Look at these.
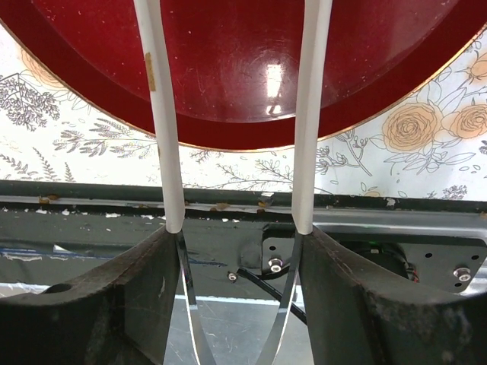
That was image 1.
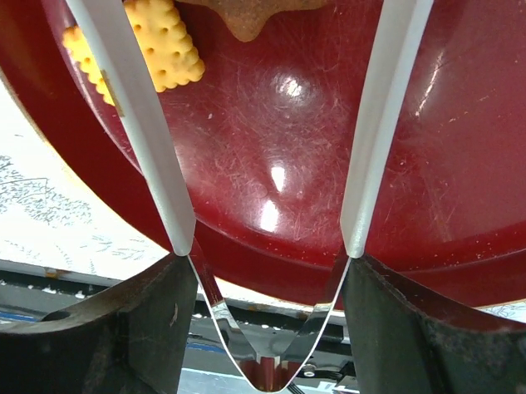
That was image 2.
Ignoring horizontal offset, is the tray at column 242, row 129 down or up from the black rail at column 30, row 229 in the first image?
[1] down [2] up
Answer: 2
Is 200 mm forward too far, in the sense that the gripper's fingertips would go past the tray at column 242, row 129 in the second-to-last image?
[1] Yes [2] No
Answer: 1
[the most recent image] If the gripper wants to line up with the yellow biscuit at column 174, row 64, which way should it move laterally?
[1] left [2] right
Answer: 1
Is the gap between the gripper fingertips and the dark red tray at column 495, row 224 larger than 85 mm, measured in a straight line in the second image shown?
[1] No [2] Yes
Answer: 2
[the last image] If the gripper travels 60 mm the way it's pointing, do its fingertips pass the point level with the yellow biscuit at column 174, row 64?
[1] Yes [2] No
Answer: 1
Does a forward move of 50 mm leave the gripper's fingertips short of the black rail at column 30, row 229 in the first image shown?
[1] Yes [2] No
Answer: 1
